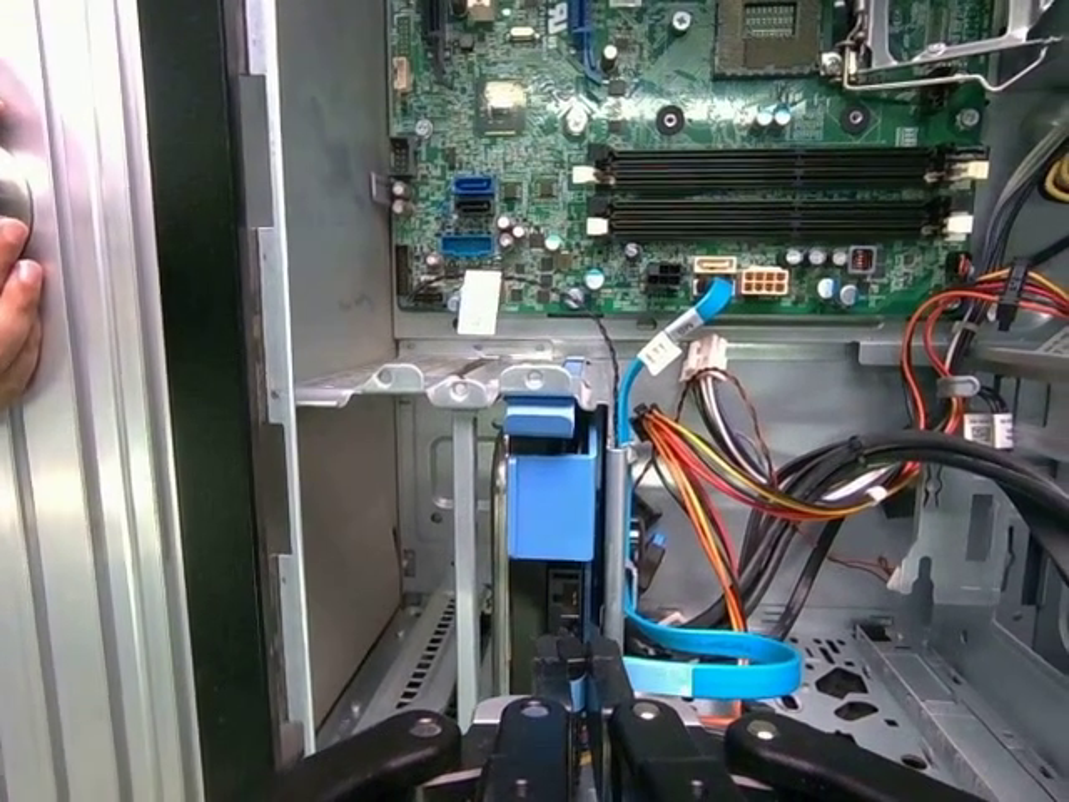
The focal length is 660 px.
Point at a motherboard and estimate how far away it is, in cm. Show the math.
Pixel: (613, 154)
Edges: (391, 158), (982, 158)
Apparent span = 982 - 391 = 591 px
True span ≈ 23.6 cm
Depth = focal length * true span / apparent span = 660 * 23.6 / 591 = 26.4 cm
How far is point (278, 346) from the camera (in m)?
0.15
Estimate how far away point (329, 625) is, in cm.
22.7
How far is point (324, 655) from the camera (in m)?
0.22
